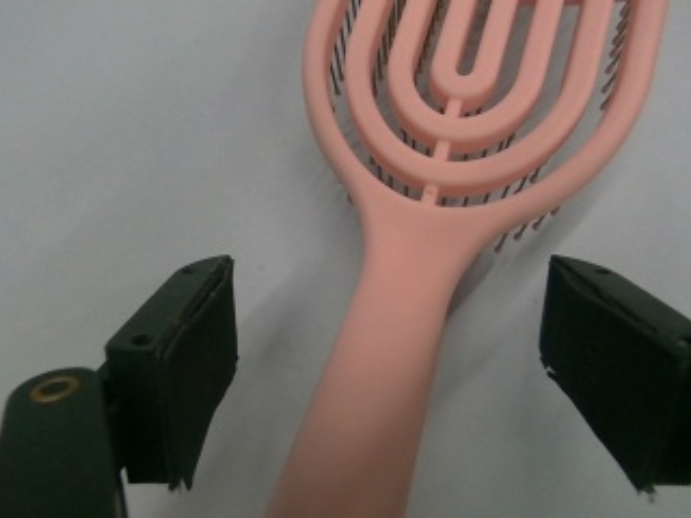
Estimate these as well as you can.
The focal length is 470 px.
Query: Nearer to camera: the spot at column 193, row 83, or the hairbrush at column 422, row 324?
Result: hairbrush at column 422, row 324
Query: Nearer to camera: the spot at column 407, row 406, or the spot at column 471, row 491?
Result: spot at column 407, row 406
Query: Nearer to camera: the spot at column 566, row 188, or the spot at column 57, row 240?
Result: spot at column 566, row 188
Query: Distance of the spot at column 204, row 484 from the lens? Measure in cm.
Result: 11.1
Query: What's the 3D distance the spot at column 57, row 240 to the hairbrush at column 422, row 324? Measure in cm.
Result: 10.3
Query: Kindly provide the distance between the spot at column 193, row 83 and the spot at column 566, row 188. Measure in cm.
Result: 10.9
